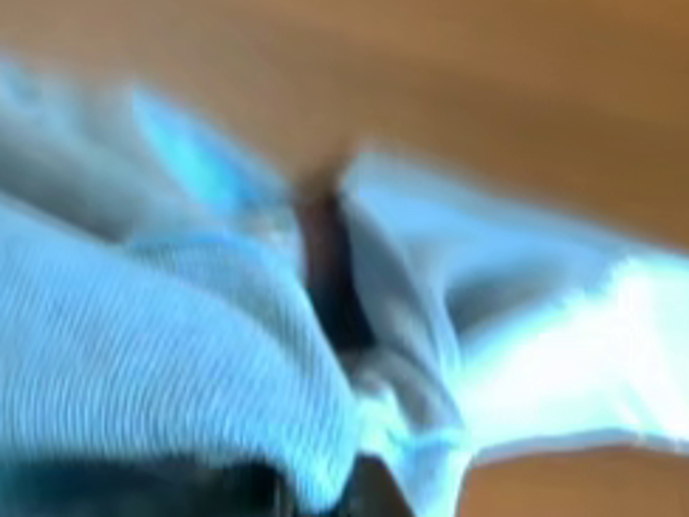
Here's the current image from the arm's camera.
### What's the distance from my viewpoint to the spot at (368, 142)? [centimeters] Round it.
about 53 centimeters

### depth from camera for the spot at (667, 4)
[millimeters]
about 684 millimeters

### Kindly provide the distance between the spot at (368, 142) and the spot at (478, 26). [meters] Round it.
about 0.12 meters

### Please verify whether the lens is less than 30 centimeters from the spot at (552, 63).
no

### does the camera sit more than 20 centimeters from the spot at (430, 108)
yes

